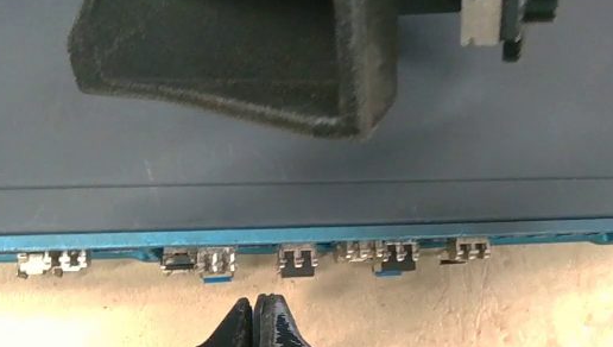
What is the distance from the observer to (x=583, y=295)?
0.24 metres

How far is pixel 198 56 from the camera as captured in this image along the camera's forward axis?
9.9cm

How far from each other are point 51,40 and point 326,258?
0.451 feet

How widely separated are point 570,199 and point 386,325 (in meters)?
0.09

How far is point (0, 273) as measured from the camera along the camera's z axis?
197mm

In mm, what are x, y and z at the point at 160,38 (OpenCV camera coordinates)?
(-29, -26, 102)

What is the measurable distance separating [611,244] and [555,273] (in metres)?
0.03

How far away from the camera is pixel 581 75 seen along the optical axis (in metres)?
0.22

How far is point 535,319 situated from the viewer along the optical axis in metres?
0.23

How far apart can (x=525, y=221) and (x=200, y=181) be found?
0.12 meters

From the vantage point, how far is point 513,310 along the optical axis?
0.23 metres

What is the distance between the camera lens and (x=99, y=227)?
0.17 meters

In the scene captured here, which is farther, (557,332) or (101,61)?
(557,332)

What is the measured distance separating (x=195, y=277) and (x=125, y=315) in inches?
1.25

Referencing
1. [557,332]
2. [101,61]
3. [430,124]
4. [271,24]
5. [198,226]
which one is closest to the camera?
[271,24]

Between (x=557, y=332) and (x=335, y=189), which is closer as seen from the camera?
(x=335, y=189)

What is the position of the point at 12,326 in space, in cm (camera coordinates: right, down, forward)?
(-11.6, 6.0, 19.1)

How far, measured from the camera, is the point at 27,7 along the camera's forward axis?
0.19 meters

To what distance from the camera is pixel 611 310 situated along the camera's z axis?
0.774 feet

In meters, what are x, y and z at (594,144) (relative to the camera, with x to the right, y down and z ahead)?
(0.115, -0.011, 0.209)

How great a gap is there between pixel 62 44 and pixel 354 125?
0.511 feet

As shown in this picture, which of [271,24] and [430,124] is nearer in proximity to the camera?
[271,24]

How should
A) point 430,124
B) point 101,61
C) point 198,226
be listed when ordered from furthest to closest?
point 430,124, point 198,226, point 101,61
